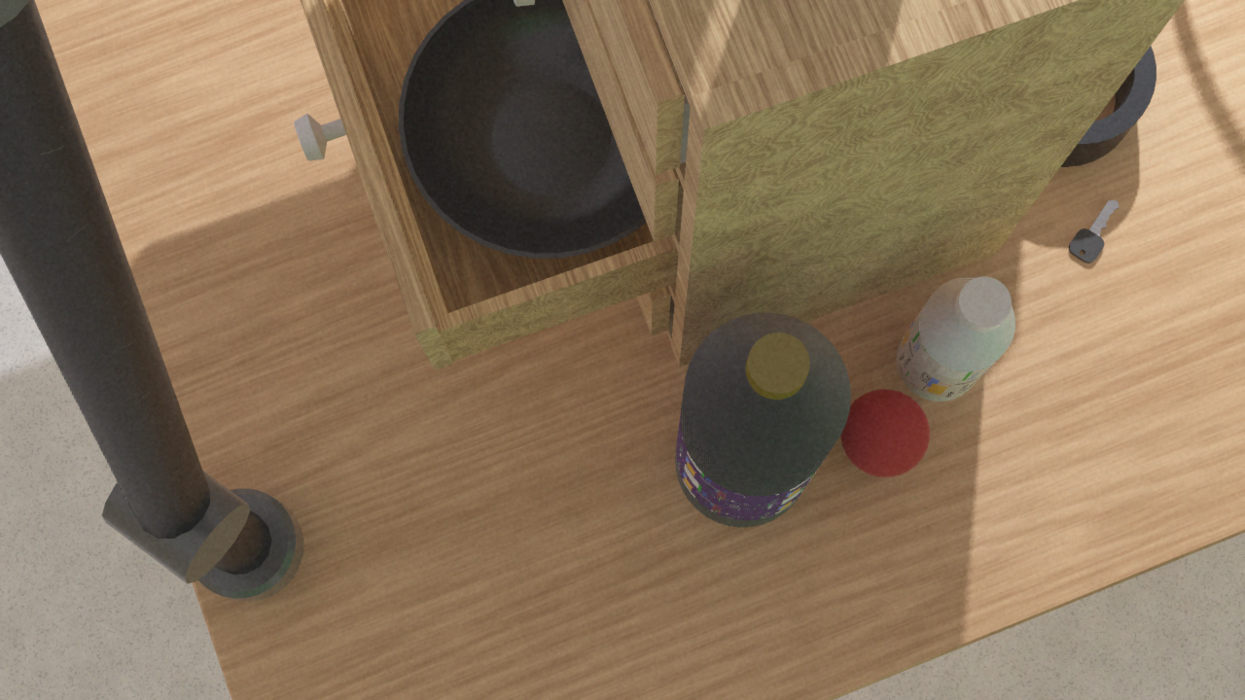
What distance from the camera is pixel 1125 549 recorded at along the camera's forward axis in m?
1.127

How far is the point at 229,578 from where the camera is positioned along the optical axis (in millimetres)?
1094

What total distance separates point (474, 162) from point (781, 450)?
28.2cm

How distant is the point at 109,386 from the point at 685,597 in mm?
500

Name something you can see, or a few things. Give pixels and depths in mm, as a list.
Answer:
- key (1092, 236): 1168 mm
- ball (885, 433): 1088 mm

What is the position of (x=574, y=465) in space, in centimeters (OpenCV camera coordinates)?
(-3.2, 7.6, 114.2)

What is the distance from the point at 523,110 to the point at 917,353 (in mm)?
285

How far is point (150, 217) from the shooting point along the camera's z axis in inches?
46.52

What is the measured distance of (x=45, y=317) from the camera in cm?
65.2

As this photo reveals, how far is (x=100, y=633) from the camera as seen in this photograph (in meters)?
1.793

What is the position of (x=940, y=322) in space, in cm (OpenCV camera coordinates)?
(18.8, -1.6, 102.9)

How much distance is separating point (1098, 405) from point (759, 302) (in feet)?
0.850

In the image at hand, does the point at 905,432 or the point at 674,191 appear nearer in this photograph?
the point at 674,191

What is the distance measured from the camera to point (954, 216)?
1.013 metres

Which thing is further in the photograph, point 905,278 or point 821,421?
point 905,278

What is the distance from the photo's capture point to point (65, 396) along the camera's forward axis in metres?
1.847

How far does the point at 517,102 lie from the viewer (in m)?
1.054

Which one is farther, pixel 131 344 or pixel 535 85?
pixel 535 85
